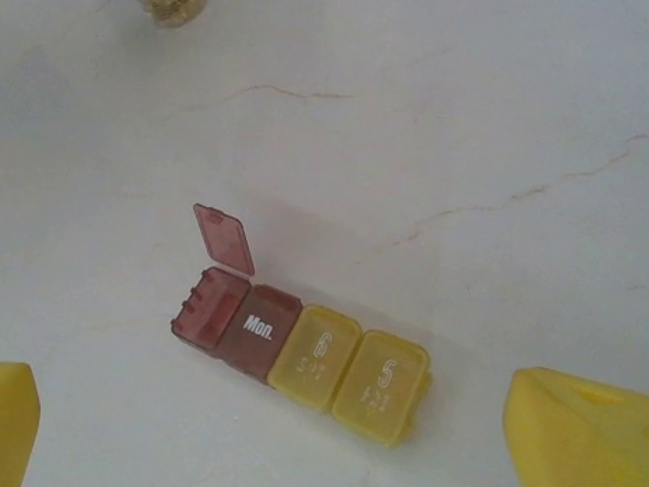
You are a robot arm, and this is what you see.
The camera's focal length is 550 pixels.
### How far forward of the tool tip is the pill organizer at column 311, row 353, along the tool axis in centimetres?
10.7cm

### If you want to line up with the pill organizer at column 311, row 353, is it a left or a right move?
right

